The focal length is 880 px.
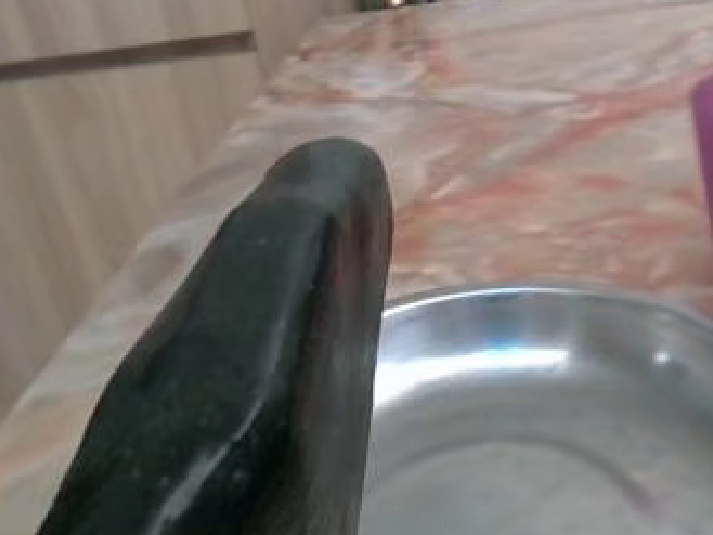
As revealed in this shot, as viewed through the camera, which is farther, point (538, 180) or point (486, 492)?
point (538, 180)

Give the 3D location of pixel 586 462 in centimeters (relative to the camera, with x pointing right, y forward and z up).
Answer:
(7.1, 26.7, -6.0)

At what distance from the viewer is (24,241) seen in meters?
1.136

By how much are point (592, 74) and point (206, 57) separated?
0.506m

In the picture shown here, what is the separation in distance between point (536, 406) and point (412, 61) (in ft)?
1.547

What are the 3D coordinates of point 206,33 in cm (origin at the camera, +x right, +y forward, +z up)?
(-15.9, 95.3, 25.1)

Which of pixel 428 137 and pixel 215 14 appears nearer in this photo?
pixel 428 137

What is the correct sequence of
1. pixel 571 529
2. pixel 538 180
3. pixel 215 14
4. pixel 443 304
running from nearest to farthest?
pixel 571 529
pixel 443 304
pixel 538 180
pixel 215 14

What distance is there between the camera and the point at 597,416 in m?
0.281

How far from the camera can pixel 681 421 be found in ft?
0.856

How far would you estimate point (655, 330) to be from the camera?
27.5cm

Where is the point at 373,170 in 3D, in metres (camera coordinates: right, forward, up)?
(0.002, 0.096, 0.011)

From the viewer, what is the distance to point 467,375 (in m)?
0.303

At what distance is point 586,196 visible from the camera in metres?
0.430

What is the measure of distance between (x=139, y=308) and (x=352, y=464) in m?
0.359

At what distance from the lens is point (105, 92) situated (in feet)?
3.308

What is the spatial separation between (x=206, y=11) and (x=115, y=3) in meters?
0.097

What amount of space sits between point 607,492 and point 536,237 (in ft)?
0.557

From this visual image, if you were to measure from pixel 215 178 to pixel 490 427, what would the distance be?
0.314 metres

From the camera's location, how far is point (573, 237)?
1.300ft

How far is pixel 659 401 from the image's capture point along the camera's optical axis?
0.883 feet

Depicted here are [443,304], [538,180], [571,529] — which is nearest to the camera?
[571,529]

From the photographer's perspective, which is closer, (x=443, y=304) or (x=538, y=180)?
(x=443, y=304)
